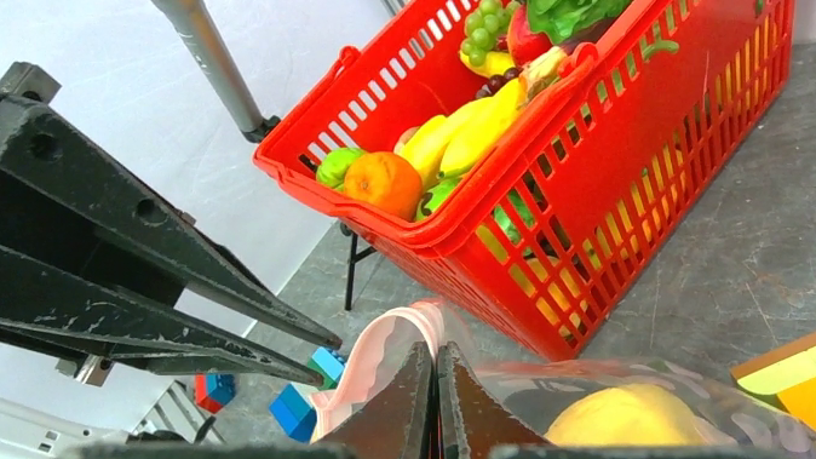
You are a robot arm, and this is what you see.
### Guess how far the red basket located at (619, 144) is from the lens. Answer in millimetres. No need to be exact.
375

### Would you say the yellow block located at (797, 368) is less than 620mm from the gripper's fingertips?
Yep

### Find: distance between gripper tips and the red apple located at (530, 42). Answer in millimetres. No need to be exact.
425

### left or right of the gripper, the red basket?
right

